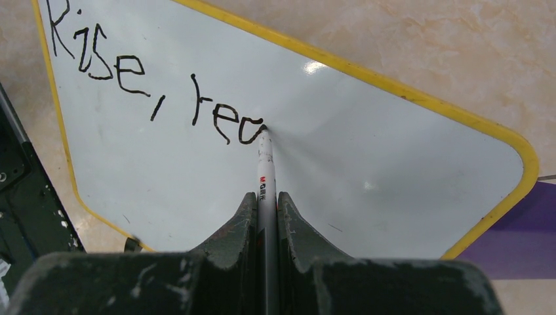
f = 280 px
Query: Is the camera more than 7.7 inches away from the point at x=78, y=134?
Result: Yep
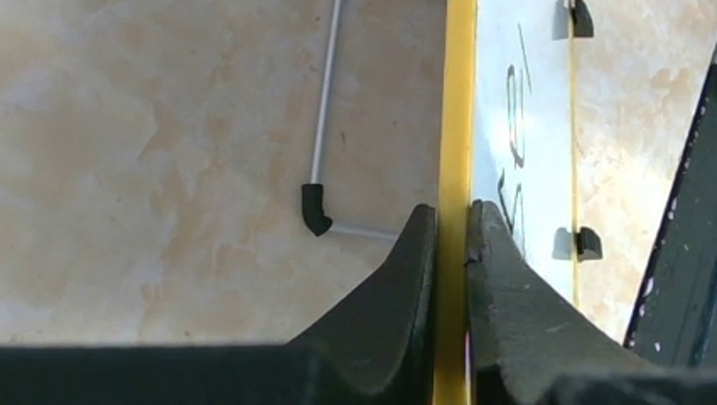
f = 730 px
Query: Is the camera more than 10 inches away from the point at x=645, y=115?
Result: Yep
